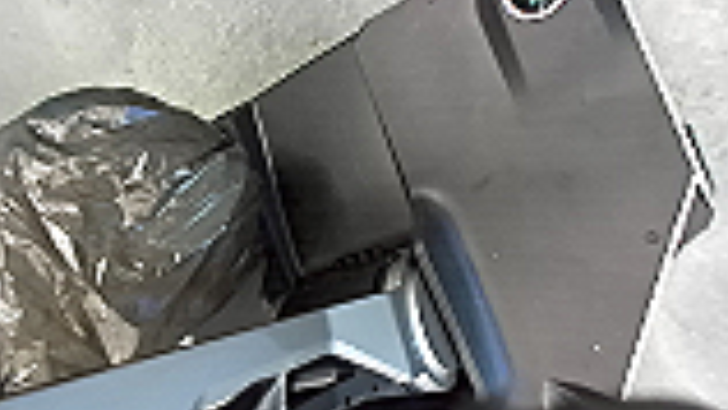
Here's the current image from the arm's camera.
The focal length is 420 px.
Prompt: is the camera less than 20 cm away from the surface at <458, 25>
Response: No.

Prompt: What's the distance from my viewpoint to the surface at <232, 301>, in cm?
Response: About 42.6 cm.

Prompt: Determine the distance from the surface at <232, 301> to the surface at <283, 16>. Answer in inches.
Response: About 21.0 in.

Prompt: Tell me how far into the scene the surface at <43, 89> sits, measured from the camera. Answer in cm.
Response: About 103.2 cm.

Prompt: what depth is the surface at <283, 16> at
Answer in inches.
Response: About 28.9 in.

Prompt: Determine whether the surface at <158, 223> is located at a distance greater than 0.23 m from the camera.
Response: Yes.

